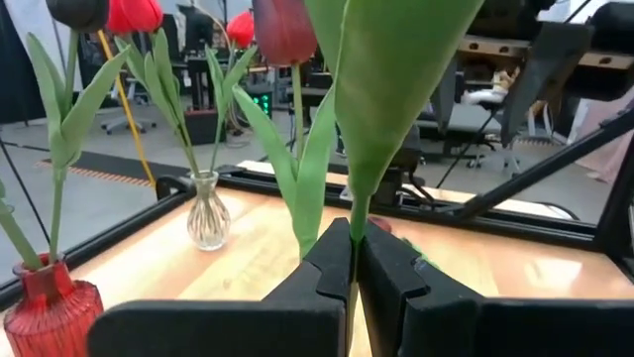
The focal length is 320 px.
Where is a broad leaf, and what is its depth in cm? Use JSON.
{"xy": [313, 164], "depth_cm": 18.1}
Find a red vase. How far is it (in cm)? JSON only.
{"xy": [50, 321], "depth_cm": 22.9}
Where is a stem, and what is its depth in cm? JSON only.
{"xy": [60, 175], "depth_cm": 22.6}
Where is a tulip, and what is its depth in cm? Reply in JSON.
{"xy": [82, 14], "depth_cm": 20.8}
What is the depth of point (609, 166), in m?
3.28
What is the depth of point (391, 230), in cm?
55.4
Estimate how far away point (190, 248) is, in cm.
48.0
